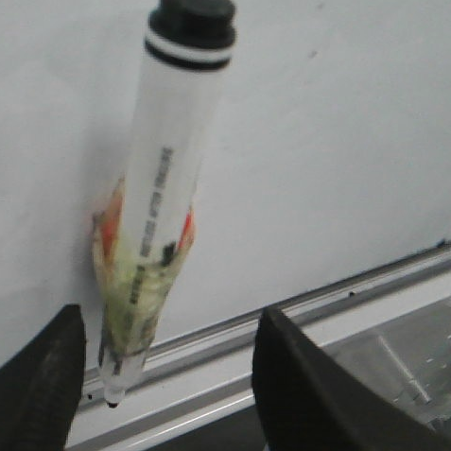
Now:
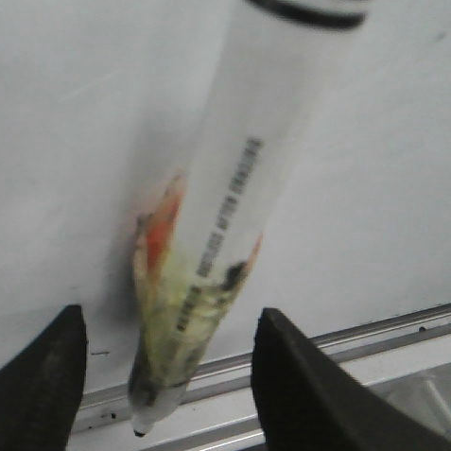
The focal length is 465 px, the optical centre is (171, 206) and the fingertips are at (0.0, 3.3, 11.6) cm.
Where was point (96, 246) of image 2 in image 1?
[61, 242]
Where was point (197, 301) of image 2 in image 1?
[143, 277]
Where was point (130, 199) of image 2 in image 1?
[85, 201]
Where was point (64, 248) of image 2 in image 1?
[34, 246]
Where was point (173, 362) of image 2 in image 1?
[131, 332]
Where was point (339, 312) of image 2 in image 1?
[276, 285]
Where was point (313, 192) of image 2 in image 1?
[235, 183]
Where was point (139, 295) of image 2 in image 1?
[99, 279]
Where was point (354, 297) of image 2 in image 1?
[286, 270]
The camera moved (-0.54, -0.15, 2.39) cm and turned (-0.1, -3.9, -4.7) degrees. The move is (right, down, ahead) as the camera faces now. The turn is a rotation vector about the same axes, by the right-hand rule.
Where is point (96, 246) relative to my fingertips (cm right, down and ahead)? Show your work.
In image 1: (61, 242)
Lens distortion: small
Corrected for the turn = (61, 242) rotated by (0.1, 3.9, 4.7) degrees = (91, 233)
Disparity in y = 233 − 246 = -13 px
Pixels from centre = 233 − 206 = 27 px
Depth = (focal length × move down − pixels from centre × move ahead) ÷ disparity = (465 × (-0.15) − 27 × 2.39) ÷ (-13) = (-69.75 − 64.53) ÷ (-13) = -134.28 ÷ (-13) = 10.3 cm
Right of the camera = (x − centre x) × depth ÷ focal length = (96 − 171) × 10.3 ÷ 465 = -1.7 cm
Down from the camera = (y − centre y) × depth ÷ focal length = (246 − 206) × 10.3 ÷ 465 = 0.9 cm
From the fingertips = (right, down, depth) − fingertips = (-1.7, 0.9, 10.3) − (0.0, 3.3, 11.6) = (-1.7, -2.4, -1.3) cm
If I closed now, would that point be between the fingertips? no
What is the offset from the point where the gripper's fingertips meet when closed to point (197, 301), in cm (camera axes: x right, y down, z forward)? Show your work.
In image 1: (143, 277)
Lens distortion: small
Corrected for the turn = (143, 277) rotated by (0.1, 3.9, 4.7) degrees = (169, 275)
Disparity in x = 169 − 197 = -28 px
Pixels from centre = 169 − 171 = -2 px
Depth = (focal length × move right − pixels from centre × move ahead) ÷ disparity = (465 × (-0.54) − (-2) × 2.39) ÷ (-28) = (-251.1 − (-4.78)) ÷ (-28) = -246.32 ÷ (-28) = 8.8 cm
Right of the camera = (x − centre x) × depth ÷ focal length = (197 − 171) × 8.8 ÷ 465 = 0.5 cm
Down from the camera = (y − centre y) × depth ÷ focal length = (301 − 206) × 8.8 ÷ 465 = 1.8 cm
From the fingertips = (right, down, depth) − fingertips = (0.5, 1.8, 8.8) − (0.0, 3.3, 11.6) = (0.5, -1.5, -2.8) cm
If I closed now, would that point be between the fingertips? no
